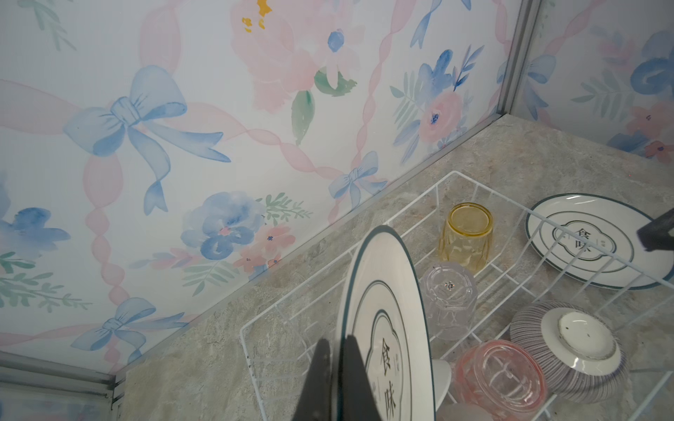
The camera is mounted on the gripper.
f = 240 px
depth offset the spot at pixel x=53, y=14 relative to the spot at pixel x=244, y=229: -24.6 centimetres.
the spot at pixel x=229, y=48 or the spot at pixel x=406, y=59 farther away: The spot at pixel x=406, y=59.
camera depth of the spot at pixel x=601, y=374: 25.7 centimetres.
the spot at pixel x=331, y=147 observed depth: 49.4 centimetres.
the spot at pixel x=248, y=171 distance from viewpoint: 43.4 centimetres.
